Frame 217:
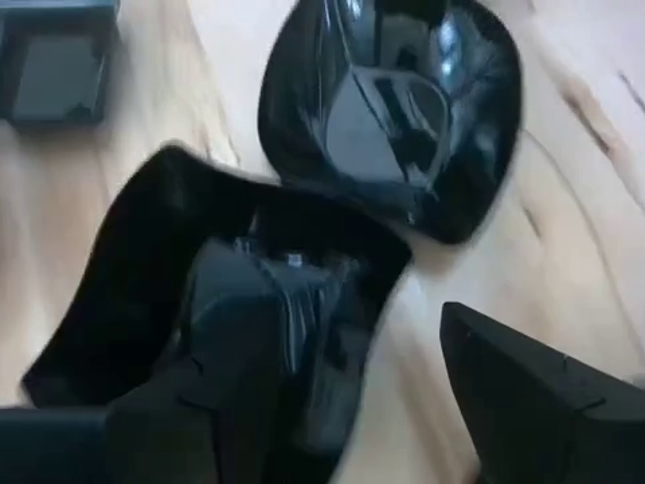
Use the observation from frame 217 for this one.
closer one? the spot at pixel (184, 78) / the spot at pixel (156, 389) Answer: the spot at pixel (156, 389)
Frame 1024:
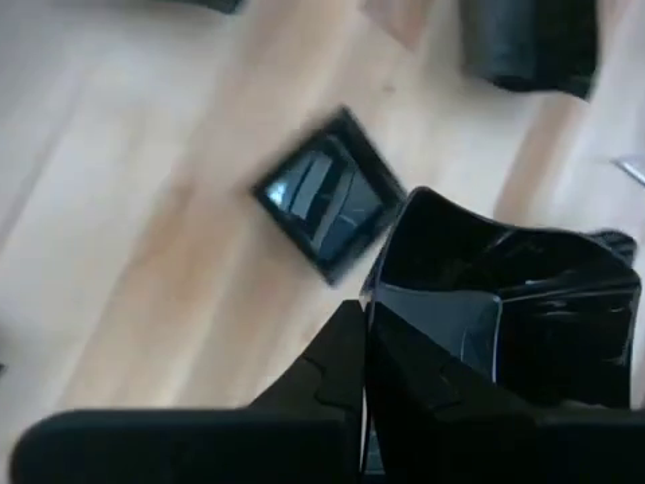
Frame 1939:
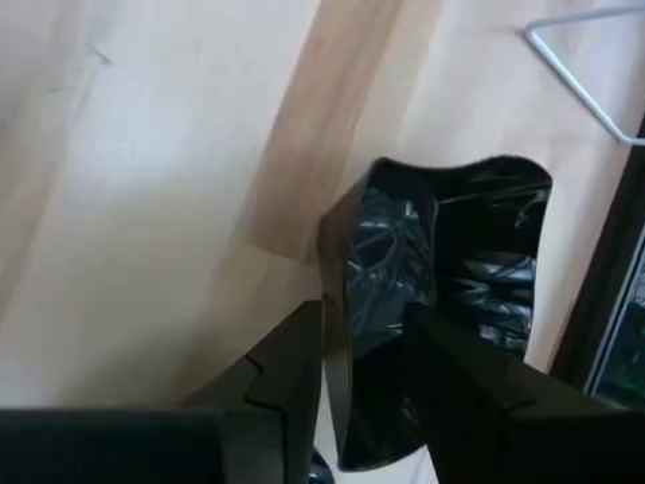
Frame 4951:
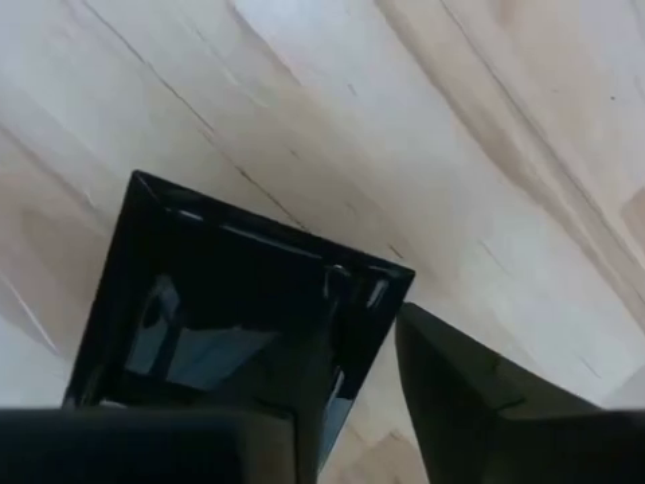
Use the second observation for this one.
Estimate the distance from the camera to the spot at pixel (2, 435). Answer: around 17.5 cm
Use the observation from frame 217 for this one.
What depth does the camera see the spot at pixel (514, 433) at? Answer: around 7.4 cm
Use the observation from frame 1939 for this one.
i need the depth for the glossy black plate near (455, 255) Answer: around 13.8 cm
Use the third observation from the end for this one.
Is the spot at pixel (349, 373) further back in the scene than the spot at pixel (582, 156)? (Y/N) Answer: N
